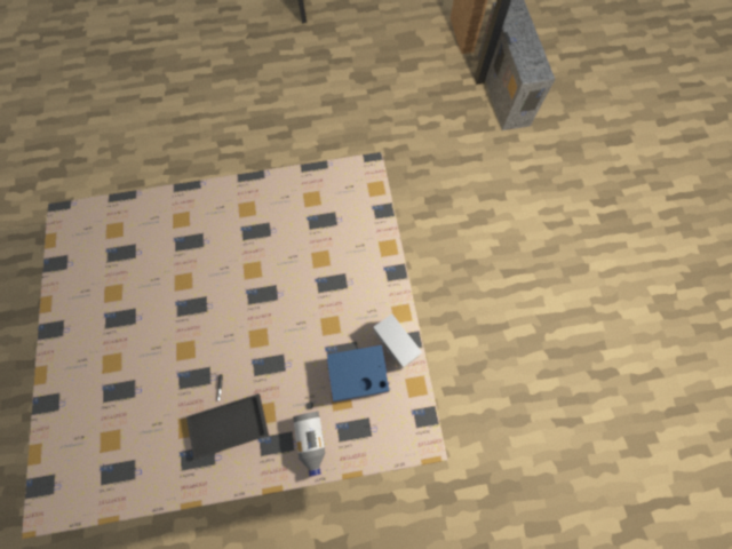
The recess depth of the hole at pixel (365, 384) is 0.019 metres.
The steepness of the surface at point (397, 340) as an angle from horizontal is 0 deg.
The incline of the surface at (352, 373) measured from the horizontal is 0 deg.
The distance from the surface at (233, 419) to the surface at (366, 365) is 0.363 metres.
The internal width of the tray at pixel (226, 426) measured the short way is 0.095 metres.
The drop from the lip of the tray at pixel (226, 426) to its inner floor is 0.015 metres.
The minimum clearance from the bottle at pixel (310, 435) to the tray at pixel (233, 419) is 0.071 metres.
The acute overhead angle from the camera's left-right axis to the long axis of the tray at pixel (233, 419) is 17 deg.
